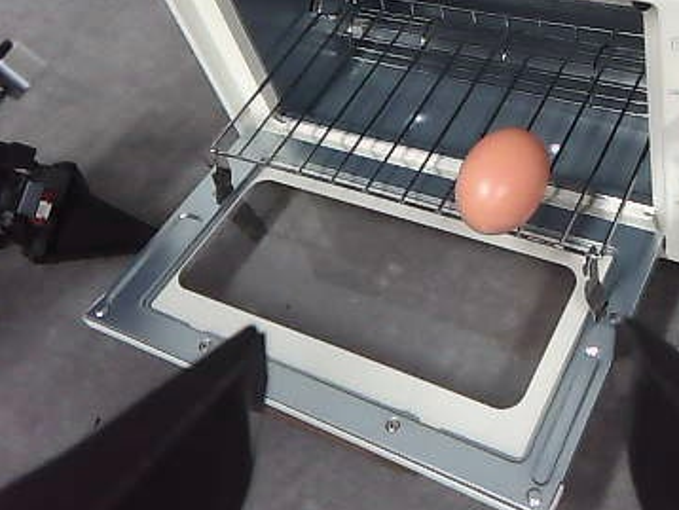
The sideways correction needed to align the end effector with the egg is three centimetres right.
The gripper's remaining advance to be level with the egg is twenty-eight centimetres.
